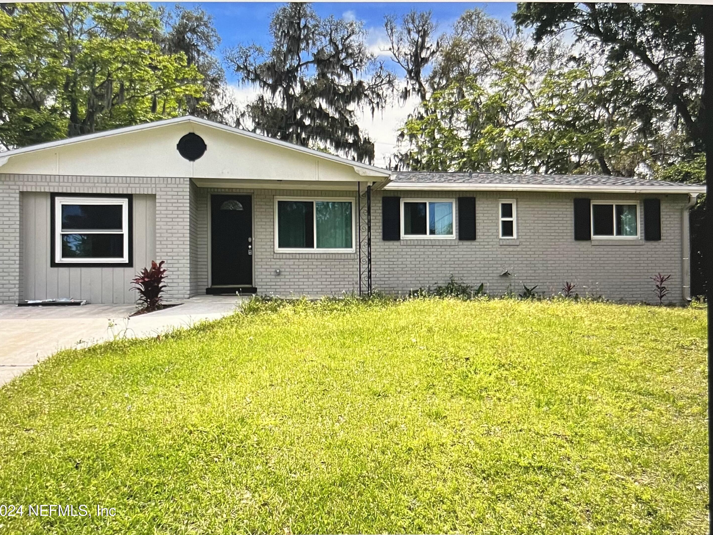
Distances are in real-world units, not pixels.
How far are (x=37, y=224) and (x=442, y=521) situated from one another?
8669 millimetres

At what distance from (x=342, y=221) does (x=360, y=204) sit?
57 centimetres

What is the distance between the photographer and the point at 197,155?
7543mm

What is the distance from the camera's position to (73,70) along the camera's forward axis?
15135 mm

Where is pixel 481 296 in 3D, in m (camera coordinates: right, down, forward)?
(2.61, 0.61, 8.15)

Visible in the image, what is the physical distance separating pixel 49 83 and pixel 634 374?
19.8 metres

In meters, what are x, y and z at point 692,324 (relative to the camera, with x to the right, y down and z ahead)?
(4.60, 0.79, 5.37)

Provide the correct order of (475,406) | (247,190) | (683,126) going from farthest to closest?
(683,126) > (247,190) > (475,406)

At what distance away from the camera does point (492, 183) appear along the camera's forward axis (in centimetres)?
922

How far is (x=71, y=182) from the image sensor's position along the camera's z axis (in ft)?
23.8

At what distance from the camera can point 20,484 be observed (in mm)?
1996

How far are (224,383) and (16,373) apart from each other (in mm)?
1891

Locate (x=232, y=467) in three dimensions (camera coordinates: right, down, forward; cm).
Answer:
(-71, 114, 219)

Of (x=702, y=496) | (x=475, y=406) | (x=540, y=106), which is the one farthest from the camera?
(x=540, y=106)

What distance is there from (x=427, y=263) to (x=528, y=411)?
6.41m

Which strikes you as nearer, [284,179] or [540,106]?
[284,179]

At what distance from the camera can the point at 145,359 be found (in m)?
3.81

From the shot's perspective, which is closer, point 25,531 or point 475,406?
point 25,531

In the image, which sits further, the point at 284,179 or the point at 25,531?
the point at 284,179

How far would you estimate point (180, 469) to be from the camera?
7.08ft

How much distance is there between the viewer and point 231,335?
465 cm

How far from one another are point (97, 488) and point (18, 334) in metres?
3.85

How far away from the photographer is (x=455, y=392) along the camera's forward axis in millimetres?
3132
